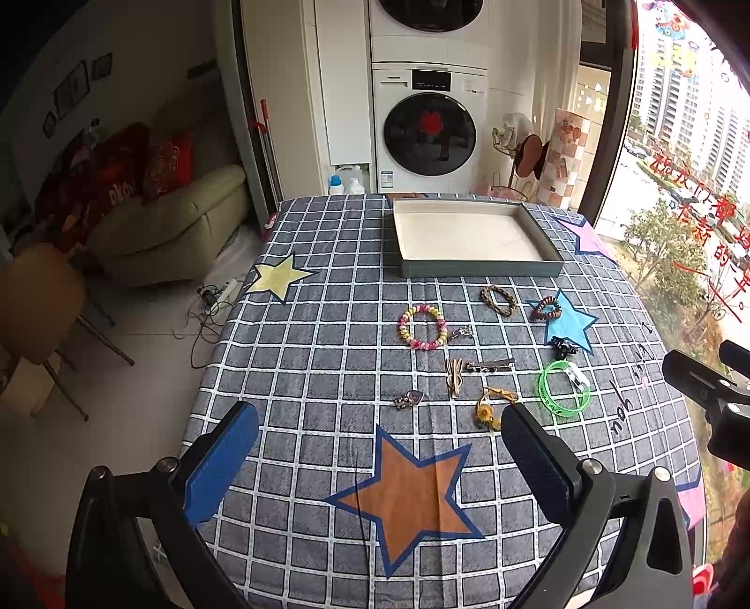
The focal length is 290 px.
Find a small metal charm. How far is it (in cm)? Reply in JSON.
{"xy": [408, 399], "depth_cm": 31.7}
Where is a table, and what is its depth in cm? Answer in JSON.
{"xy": [327, 375], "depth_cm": 34.6}
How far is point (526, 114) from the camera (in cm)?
113.7
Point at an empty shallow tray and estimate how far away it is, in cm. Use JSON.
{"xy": [478, 269], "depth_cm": 43.7}
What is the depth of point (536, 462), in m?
0.08
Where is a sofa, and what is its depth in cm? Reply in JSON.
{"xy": [173, 225], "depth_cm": 92.5}
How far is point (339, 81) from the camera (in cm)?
110.0
